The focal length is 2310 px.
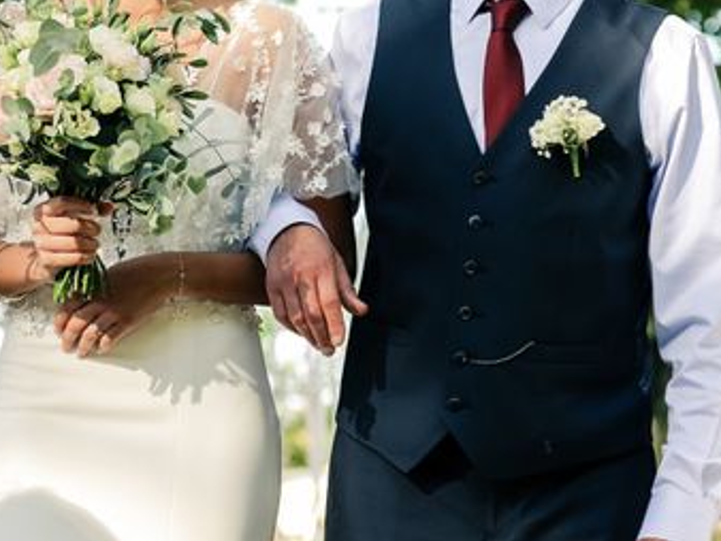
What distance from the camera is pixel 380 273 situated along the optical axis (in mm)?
4015

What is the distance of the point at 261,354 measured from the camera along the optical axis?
426 cm

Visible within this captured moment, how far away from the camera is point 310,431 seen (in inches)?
391

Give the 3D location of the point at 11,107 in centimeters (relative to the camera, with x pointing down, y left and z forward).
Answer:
(-26, 56, 372)

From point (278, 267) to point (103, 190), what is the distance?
0.33 m

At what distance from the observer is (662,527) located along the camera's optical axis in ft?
12.3

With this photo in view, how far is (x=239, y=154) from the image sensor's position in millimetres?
4231

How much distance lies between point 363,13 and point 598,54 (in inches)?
18.7

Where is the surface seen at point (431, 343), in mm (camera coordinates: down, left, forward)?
(125, -121, 3922)

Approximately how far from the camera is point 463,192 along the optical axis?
3927 millimetres

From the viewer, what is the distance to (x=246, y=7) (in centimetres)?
433

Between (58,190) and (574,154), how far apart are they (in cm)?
86

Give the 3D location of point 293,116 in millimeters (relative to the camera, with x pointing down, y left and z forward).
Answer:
(-280, 122, 4176)

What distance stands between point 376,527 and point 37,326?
729 mm

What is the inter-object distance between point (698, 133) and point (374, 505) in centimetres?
84

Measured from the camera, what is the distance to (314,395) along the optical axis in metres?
10.1

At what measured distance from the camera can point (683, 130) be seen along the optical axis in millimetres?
3921

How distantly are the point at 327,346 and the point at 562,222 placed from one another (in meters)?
0.45
